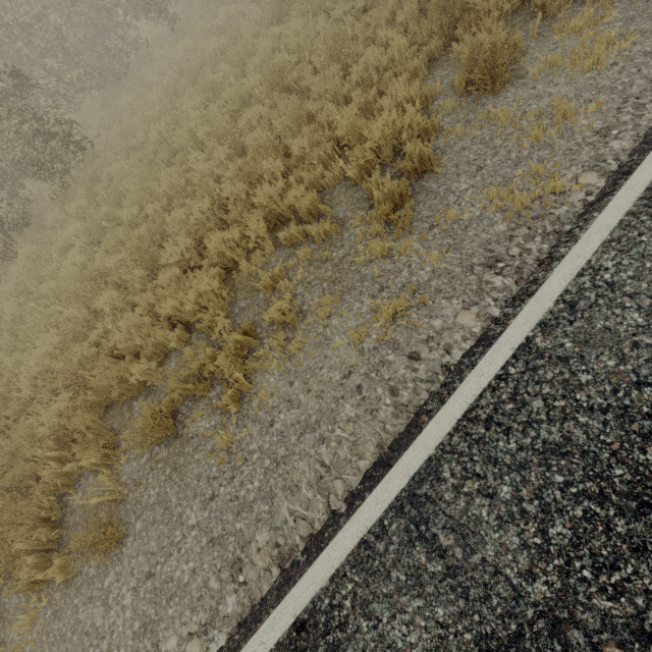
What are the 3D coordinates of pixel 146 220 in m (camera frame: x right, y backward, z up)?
(-4.25, -7.70, 2.49)

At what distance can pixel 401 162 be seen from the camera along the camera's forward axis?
428 centimetres

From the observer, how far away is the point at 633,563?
194cm

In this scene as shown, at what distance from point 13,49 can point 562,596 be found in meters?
18.1

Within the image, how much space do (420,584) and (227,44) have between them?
13940 mm

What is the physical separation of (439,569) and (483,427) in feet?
3.53

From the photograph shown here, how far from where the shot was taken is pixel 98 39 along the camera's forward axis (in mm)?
13070

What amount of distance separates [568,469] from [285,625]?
8.07 feet

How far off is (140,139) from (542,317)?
11.0m

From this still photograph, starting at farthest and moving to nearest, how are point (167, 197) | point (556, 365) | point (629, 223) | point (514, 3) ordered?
point (167, 197) → point (514, 3) → point (629, 223) → point (556, 365)

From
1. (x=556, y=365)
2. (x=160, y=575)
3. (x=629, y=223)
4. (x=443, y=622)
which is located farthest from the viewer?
(x=160, y=575)

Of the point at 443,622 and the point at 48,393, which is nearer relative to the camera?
the point at 443,622

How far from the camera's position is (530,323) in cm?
286

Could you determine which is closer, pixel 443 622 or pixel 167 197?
pixel 443 622

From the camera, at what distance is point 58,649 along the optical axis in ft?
11.4

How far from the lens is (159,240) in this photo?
6.30 metres

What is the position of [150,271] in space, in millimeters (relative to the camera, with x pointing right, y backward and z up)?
(-3361, -6234, 1042)

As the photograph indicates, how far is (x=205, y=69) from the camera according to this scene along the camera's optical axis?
1012 cm

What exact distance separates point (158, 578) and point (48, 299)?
7306mm

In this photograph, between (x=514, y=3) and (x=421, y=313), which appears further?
(x=514, y=3)

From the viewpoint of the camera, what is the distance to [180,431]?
13.6 feet

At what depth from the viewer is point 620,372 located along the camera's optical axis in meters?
2.40

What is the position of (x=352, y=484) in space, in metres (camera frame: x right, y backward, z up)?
(0.25, -2.97, -1.44)
